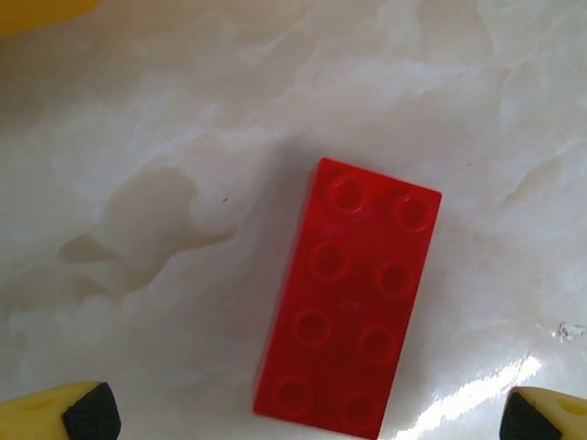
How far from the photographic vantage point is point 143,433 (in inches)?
4.69

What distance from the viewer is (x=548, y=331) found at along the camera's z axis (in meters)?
0.130

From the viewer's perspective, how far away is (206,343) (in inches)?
4.80

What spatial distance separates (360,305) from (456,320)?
4.0cm

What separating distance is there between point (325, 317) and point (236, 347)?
0.104ft

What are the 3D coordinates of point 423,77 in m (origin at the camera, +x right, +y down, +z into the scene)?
(0.038, -0.041, 0.131)

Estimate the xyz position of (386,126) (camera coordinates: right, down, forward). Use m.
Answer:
(0.027, -0.027, 0.129)

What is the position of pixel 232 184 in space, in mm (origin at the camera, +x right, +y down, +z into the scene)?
(-17, -10, 125)

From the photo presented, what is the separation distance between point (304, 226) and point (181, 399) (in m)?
0.060

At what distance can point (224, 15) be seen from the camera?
127mm

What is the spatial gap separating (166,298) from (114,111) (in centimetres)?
5.2

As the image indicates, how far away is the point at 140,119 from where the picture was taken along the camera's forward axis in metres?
0.124

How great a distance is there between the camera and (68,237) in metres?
0.121

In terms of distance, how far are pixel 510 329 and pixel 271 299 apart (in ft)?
0.234

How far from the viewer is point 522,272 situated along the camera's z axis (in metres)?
0.130

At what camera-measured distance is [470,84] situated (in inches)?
5.20

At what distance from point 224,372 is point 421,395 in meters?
0.057

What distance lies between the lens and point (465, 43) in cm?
13.3
